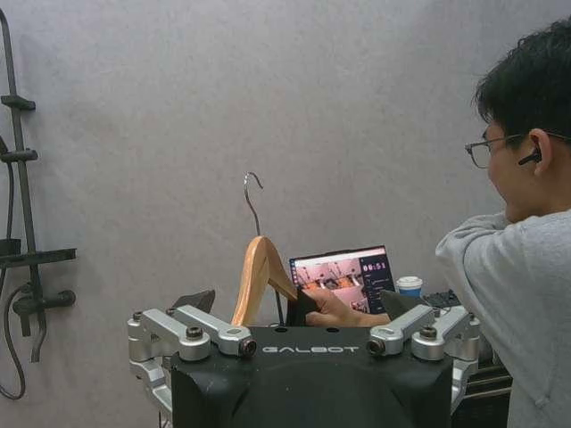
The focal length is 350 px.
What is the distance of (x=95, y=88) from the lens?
51.72 inches

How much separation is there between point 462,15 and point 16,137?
179.7 cm

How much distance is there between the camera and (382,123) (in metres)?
1.408

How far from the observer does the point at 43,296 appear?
1.267m

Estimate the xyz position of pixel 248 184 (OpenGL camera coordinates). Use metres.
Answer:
(-0.127, 0.122, -1.331)

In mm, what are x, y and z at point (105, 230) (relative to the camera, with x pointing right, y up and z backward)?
(-663, -54, -1311)

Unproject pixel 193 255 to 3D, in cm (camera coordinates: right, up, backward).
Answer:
(-33.9, -15.0, -133.8)

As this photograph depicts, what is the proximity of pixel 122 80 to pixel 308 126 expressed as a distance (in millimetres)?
730

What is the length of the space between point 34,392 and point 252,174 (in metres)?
1.142

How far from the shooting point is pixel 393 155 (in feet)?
4.628

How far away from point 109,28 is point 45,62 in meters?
0.267

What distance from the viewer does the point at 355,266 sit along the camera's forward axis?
47.93 inches

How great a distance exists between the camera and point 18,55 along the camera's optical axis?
1.295 metres

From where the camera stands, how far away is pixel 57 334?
4.231 feet

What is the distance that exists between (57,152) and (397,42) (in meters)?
1.398

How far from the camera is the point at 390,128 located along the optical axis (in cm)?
141.1

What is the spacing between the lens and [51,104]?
130.0 cm

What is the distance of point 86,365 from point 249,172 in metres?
0.948
